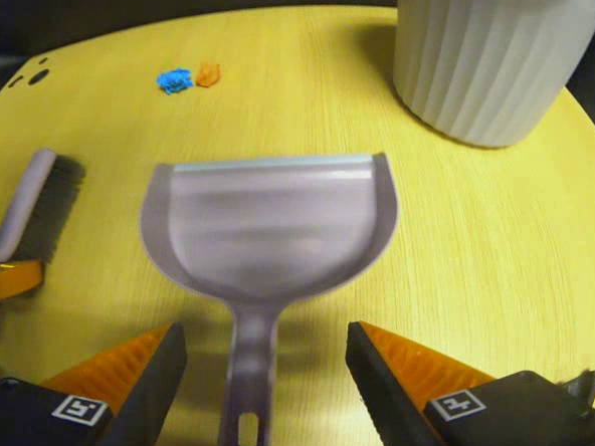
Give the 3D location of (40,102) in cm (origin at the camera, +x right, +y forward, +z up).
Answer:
(-40.5, 35.6, 20.9)

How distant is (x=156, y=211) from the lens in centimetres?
23.6

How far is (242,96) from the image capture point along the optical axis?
12.66 inches

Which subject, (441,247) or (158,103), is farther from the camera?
(158,103)

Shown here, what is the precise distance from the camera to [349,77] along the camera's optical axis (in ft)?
1.086

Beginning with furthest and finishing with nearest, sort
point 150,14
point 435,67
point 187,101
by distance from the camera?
point 150,14
point 187,101
point 435,67

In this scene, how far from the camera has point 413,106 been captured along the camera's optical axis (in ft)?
0.941

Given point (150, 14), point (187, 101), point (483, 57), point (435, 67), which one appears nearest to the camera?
point (483, 57)

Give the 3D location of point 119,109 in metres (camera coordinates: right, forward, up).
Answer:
(-0.215, 0.325, 0.154)

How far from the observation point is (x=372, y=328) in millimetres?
143

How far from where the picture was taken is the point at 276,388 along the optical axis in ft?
0.632

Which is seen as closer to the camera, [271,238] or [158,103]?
[271,238]

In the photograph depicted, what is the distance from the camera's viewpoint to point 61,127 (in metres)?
0.321

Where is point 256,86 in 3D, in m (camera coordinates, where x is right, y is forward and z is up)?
(-0.043, 0.329, 0.173)

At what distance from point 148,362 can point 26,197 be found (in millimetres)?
201

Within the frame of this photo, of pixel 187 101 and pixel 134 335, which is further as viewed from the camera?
pixel 187 101

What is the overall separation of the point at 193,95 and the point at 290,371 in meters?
0.328

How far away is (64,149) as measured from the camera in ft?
0.983

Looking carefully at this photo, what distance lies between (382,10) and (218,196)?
477 mm

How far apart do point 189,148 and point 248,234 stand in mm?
122

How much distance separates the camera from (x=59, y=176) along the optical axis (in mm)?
280

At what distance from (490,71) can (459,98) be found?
4.5 cm

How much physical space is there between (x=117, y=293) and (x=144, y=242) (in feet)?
0.202
